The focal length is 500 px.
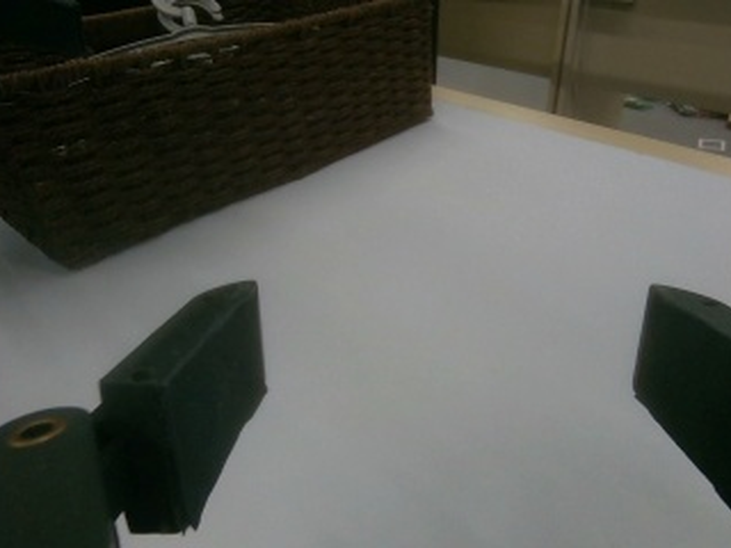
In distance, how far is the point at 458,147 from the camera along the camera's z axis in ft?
1.542

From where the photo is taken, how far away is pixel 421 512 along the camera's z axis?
0.194 meters

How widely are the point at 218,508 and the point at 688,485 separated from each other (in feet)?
0.624

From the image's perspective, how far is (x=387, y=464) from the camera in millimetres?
212

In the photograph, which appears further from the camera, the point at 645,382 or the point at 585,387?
the point at 585,387

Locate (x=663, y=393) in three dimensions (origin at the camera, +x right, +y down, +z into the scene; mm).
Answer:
(55, 22, 87)

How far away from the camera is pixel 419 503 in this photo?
19.7cm

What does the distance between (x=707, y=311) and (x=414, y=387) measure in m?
0.174

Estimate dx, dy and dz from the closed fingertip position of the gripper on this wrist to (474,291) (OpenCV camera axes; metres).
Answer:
(0.049, 0.004, 0.188)

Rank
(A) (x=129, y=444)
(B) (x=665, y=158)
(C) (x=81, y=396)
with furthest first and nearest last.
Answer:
(B) (x=665, y=158)
(C) (x=81, y=396)
(A) (x=129, y=444)

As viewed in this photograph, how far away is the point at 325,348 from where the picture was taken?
27.1 cm

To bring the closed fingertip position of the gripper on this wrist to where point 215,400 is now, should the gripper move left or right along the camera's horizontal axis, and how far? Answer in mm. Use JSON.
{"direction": "left", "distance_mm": 41}

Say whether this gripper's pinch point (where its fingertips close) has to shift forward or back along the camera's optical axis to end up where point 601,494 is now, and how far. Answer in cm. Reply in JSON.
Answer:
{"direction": "forward", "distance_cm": 8.0}

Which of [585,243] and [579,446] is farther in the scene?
[585,243]

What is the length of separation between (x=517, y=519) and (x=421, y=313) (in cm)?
12.5

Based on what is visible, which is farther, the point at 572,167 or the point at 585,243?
the point at 572,167

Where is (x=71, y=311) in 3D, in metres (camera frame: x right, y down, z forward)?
(-0.177, 0.023, 0.315)

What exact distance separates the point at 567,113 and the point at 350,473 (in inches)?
74.10

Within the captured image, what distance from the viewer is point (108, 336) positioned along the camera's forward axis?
293 mm

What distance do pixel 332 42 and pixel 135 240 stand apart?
22.2cm

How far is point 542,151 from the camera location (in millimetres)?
452

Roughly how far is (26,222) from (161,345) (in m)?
0.345

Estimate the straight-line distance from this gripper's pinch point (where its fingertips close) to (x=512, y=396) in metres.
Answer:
0.143

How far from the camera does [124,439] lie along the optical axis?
0.227 ft

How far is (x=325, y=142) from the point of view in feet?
1.460

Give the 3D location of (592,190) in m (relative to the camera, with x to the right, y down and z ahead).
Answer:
(0.183, -0.067, 0.385)

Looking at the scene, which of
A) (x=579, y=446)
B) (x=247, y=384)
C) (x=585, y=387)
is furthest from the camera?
(x=585, y=387)
